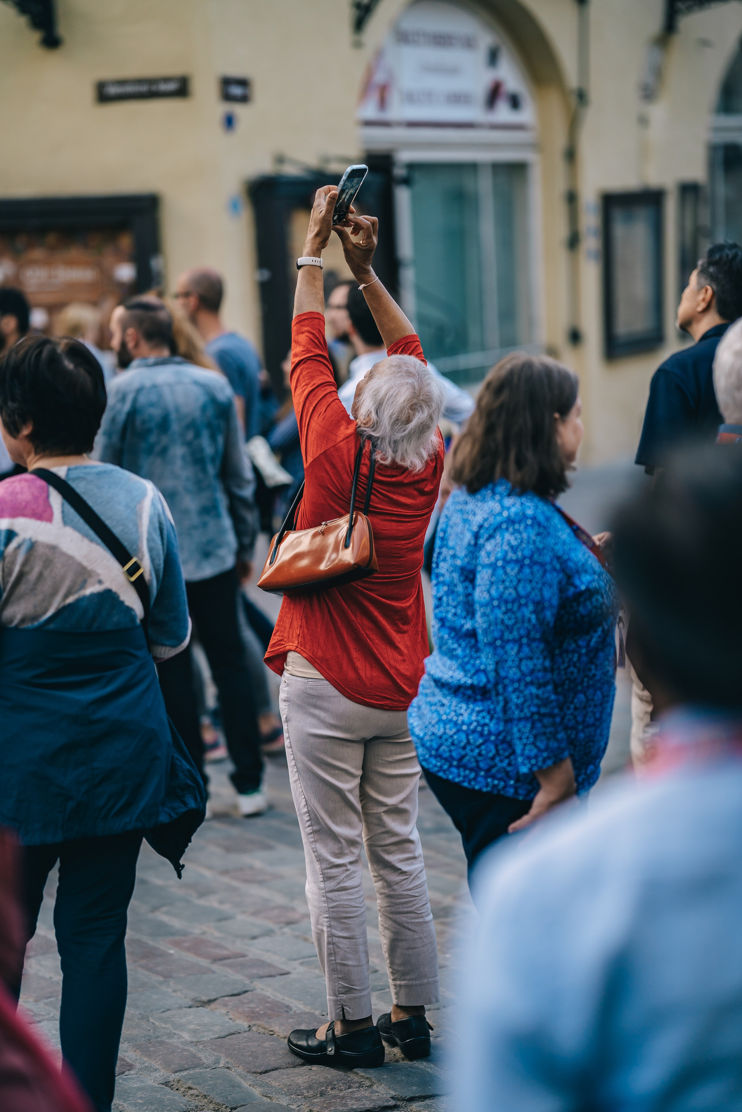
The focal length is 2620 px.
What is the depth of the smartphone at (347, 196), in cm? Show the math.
Edge pixels: (363, 164), (333, 225)
Real size across the line of sight ≈ 15.6 cm
Apparent size = √((363 - 333)² + (225 - 164)²) = 68 px
Depth = focal length × real size / apparent size = 2620 × 15.6 / 68 = 601.1 cm
